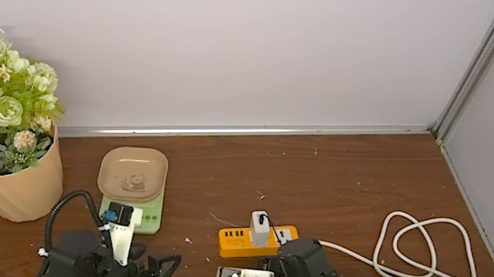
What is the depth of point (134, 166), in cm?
108.9
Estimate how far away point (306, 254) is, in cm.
70.8
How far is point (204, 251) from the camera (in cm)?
101.6
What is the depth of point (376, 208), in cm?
109.1
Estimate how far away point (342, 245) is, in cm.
101.2
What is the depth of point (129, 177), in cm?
110.1
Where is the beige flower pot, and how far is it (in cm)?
(18, 169), 92.1 cm
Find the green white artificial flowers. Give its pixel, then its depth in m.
(16, 98), 0.918 m
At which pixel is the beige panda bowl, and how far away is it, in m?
(126, 174), 1.103 m
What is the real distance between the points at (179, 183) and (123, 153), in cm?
14.5
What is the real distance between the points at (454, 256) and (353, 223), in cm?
20.2
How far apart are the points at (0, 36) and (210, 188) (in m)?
0.539
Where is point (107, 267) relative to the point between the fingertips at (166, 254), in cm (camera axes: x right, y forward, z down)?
-8.8, -9.2, 0.5
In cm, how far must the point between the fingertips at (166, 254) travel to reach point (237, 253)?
22.0
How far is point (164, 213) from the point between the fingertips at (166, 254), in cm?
22.8
